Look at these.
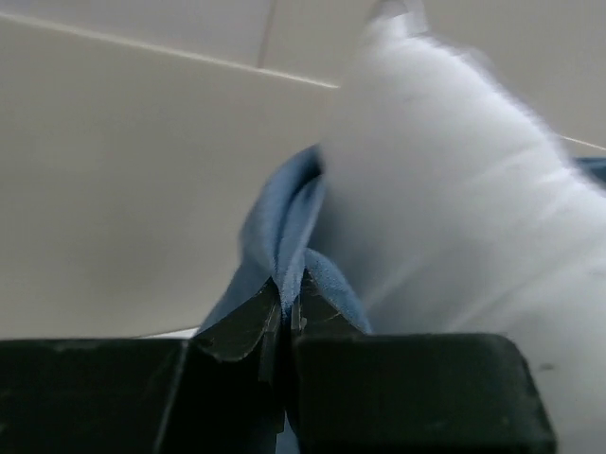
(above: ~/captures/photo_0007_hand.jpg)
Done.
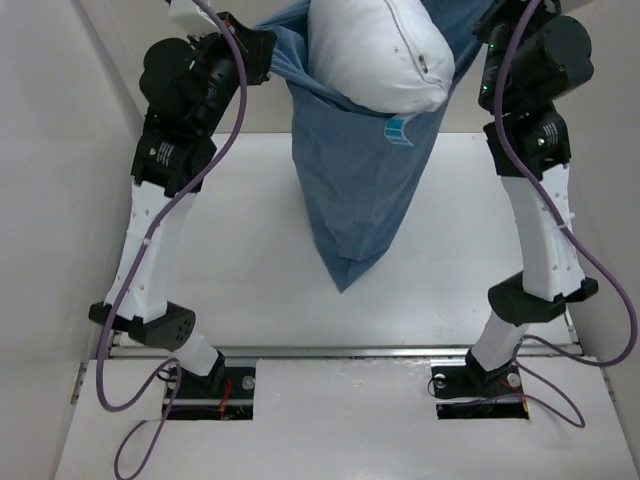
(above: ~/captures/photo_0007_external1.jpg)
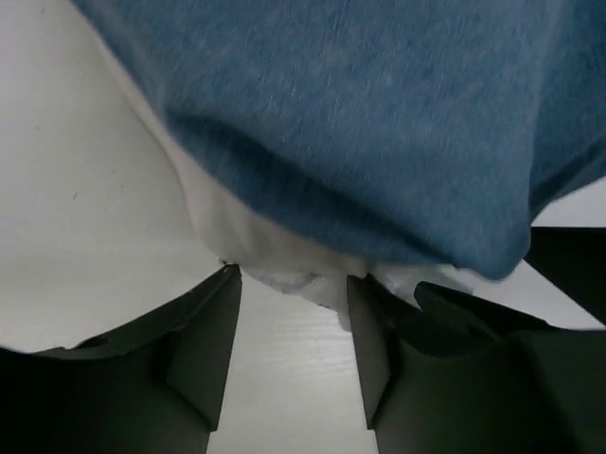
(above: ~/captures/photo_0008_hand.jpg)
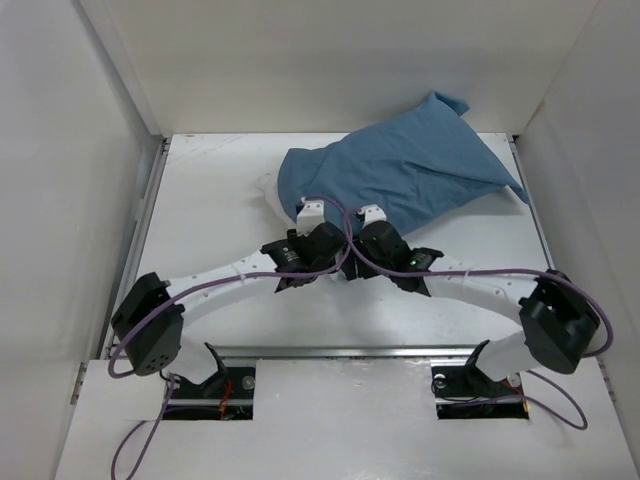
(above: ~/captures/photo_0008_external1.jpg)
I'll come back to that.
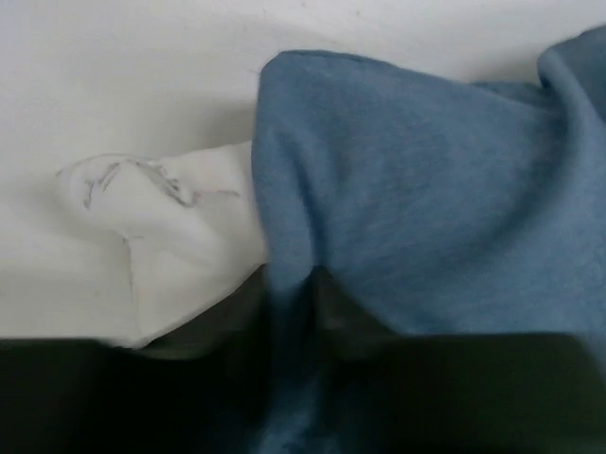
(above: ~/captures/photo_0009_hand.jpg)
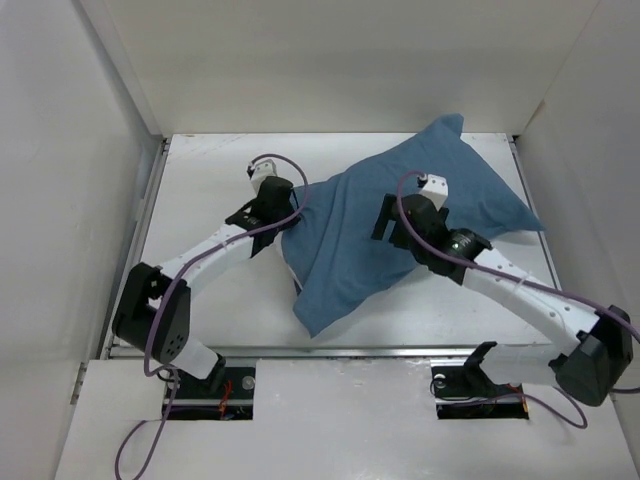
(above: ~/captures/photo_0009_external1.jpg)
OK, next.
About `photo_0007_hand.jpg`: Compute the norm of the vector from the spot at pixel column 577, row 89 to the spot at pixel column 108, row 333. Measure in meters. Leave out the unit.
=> 1.11
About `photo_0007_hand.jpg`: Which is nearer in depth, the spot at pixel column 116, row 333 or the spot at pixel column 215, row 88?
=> spot at pixel column 215, row 88
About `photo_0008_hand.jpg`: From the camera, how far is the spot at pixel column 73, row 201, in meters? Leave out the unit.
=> 0.23
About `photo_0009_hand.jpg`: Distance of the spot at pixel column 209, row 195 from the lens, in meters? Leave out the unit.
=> 0.17
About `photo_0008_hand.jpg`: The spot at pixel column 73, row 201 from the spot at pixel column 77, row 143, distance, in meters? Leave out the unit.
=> 0.04
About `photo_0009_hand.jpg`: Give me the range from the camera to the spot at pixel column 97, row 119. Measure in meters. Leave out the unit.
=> 0.23
